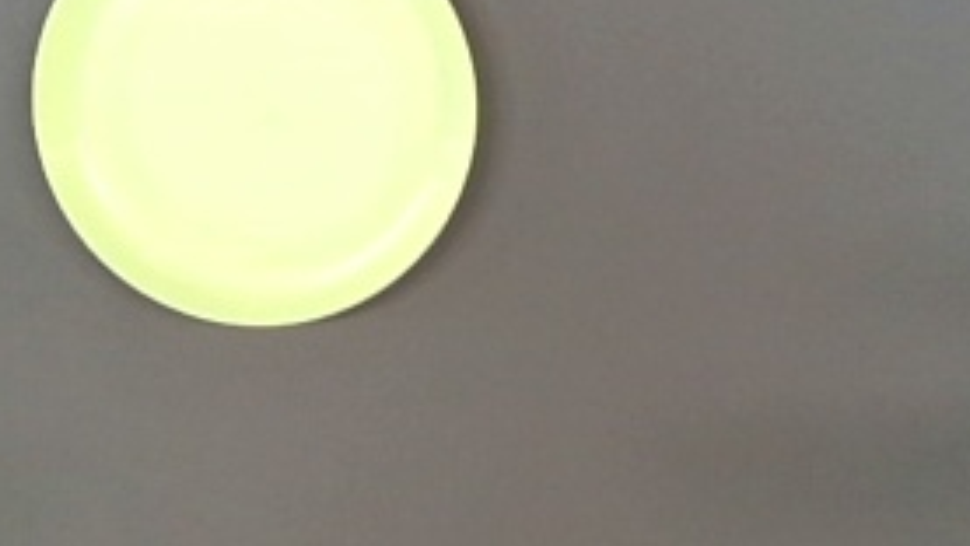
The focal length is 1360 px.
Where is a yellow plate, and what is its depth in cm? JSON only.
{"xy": [250, 82], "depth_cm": 57.5}
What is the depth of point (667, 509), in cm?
61.0
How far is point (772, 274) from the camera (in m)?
0.589
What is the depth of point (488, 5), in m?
0.571
